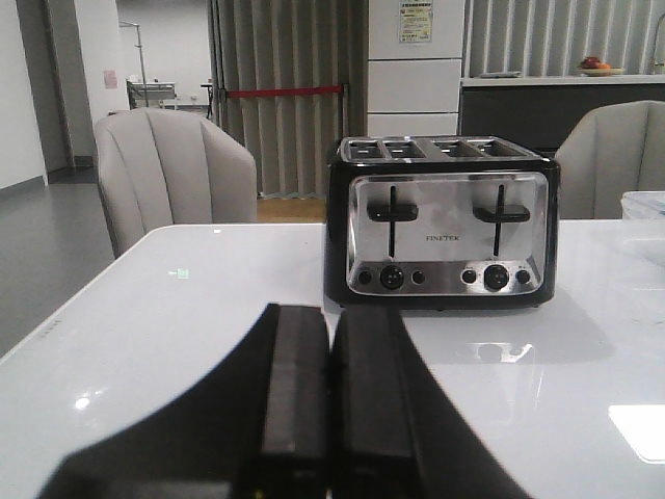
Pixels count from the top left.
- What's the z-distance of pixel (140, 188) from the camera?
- 149.1cm.
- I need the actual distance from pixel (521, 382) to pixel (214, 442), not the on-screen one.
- 44.4cm.
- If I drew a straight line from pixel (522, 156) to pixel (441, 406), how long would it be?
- 55.9cm.
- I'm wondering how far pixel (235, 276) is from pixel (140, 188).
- 90.9cm.
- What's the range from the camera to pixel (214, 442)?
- 6.8cm.
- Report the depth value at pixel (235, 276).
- 70.7cm.
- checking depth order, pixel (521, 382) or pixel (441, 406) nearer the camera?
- Pixel (441, 406).
